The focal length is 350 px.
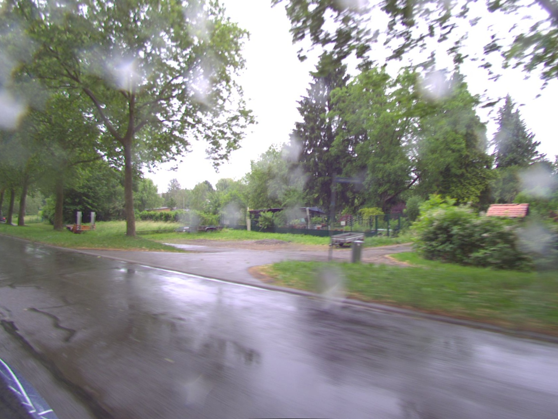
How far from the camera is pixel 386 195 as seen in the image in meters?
40.3

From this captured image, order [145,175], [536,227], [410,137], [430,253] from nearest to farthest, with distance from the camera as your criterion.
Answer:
1. [536,227]
2. [430,253]
3. [145,175]
4. [410,137]

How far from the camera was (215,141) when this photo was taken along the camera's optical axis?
69.3 ft

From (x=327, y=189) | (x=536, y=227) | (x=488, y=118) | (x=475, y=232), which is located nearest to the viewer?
(x=488, y=118)

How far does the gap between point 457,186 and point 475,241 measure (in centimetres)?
2203

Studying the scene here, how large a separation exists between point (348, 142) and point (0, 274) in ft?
125

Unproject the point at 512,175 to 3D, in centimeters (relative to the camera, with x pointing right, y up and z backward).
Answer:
(3206, 450, -4642)

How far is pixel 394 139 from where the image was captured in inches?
1551

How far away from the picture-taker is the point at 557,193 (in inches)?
995

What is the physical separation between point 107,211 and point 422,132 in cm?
4708

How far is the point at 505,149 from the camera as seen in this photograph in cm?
5027

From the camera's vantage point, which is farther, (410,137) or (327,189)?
(327,189)

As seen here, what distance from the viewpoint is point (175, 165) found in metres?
18.1

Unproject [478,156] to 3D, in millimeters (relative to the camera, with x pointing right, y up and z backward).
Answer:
(19914, 5121, -33895)

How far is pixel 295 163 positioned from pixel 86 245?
3119 cm

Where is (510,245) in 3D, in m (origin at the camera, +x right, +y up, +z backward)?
(8.82, -1.35, -12.91)

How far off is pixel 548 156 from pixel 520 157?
5.52 meters

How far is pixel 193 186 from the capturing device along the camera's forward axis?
67685 millimetres

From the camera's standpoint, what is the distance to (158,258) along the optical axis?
37.8ft

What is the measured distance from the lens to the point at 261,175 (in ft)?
165

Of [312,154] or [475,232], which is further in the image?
[312,154]

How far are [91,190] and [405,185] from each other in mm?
46296

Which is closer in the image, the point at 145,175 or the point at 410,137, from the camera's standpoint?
the point at 145,175
